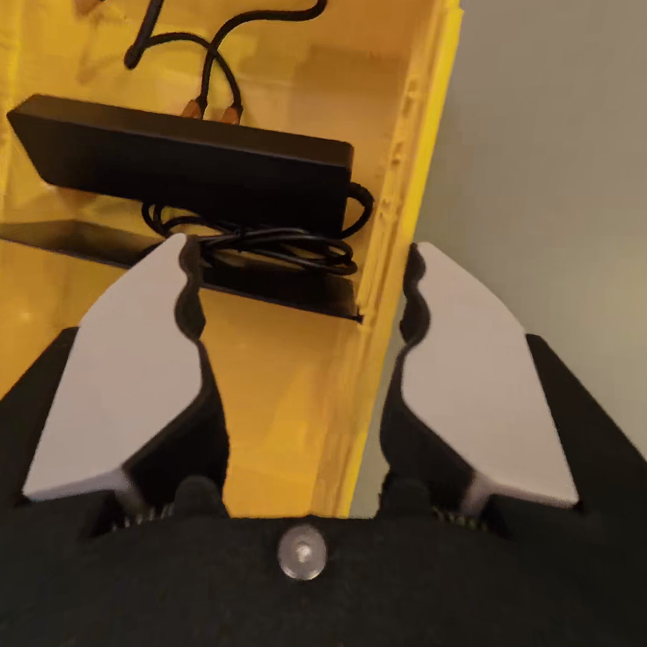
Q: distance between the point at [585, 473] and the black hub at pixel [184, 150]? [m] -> 0.189 m
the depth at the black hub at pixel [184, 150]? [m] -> 0.182 m
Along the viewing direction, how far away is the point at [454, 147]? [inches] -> 8.6 in
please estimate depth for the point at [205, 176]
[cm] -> 19.3 cm
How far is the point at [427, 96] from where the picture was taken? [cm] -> 12.7 cm
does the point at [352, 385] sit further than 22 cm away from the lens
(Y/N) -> N
